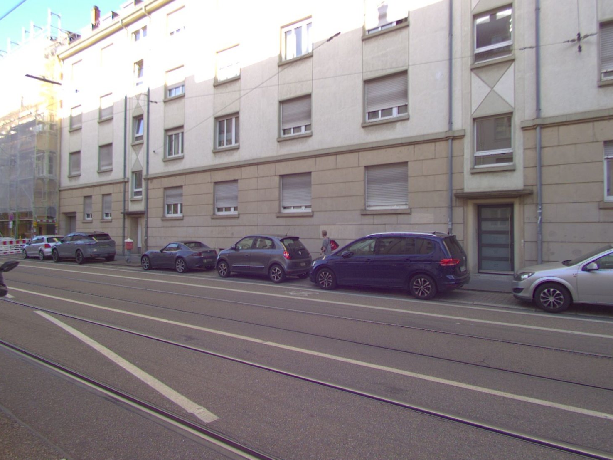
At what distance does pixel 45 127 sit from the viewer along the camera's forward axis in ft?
95.7

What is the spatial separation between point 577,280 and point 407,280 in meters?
3.49

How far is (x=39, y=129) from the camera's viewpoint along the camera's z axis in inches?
1125

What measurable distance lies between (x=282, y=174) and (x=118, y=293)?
9.55 meters

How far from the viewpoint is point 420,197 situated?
48.0 feet

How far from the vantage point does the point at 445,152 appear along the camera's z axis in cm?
1417

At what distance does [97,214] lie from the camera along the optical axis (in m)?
26.7

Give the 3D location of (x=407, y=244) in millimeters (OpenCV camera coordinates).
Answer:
(2583, 366, 10947)

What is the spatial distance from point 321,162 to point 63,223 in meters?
23.0

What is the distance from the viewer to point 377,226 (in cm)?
1552

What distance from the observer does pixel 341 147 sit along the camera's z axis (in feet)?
53.3

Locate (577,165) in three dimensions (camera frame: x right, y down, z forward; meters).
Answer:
(7.55, -1.75, 12.15)

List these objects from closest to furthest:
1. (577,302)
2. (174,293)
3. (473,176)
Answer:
(577,302) < (174,293) < (473,176)

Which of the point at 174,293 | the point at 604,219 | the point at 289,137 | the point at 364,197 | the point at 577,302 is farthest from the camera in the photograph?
the point at 289,137

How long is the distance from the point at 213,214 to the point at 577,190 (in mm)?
14810

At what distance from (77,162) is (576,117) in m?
29.4

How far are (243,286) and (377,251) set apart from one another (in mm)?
4146

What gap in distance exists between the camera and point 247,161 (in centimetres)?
1901

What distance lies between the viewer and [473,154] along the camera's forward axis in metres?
13.7

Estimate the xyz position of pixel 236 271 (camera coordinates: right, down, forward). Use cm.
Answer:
(-247, 141, 1441)

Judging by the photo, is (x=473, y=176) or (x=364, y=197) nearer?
(x=473, y=176)

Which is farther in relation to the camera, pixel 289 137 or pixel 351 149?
pixel 289 137

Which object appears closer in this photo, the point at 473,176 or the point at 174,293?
the point at 174,293
